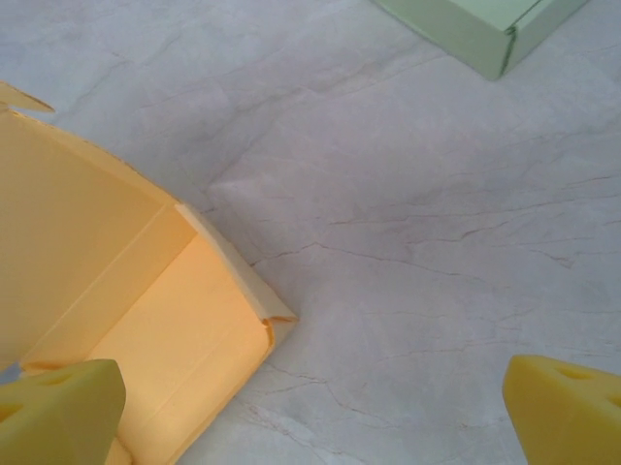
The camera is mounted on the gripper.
Looking at the gripper, is the cream paper box seen at <114, 273> off to its left or its right? Use a full sentence.
Aligning the TCP with the cream paper box seen at <114, 273> requires a shift to the left.

